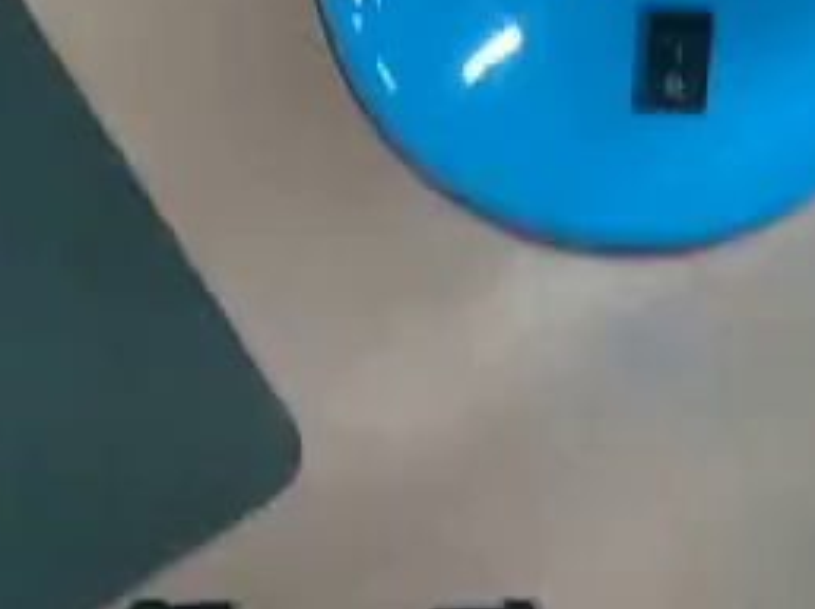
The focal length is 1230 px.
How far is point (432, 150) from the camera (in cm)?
25.9
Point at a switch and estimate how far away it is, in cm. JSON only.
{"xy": [670, 61], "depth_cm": 23.9}
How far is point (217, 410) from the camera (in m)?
0.257
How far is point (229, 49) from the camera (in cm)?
26.8
